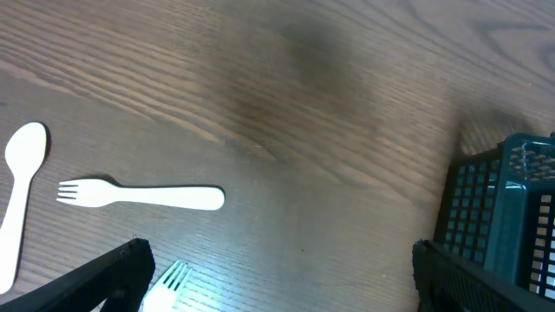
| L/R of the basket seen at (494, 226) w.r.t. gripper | right |
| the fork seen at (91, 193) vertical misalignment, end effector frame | 0.08 metres down |
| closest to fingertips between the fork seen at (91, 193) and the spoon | the fork |
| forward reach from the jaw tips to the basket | 0.12 metres |
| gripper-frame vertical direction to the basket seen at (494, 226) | down |
